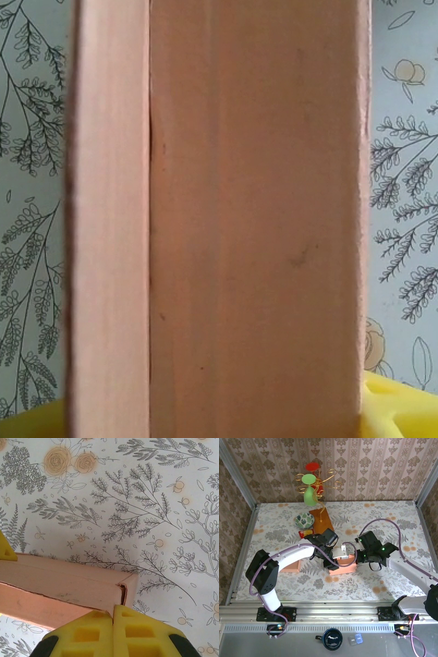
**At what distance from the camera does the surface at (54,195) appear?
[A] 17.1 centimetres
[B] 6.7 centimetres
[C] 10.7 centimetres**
A

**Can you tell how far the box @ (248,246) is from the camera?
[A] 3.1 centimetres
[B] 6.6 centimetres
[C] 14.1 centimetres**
B

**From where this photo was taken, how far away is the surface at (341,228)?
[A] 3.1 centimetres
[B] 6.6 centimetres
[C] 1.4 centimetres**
B

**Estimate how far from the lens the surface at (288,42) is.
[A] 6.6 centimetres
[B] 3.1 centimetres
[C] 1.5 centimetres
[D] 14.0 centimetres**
A

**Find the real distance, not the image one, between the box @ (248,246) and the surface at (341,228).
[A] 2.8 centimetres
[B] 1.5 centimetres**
B

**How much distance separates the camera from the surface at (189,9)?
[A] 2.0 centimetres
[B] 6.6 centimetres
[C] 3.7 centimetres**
B

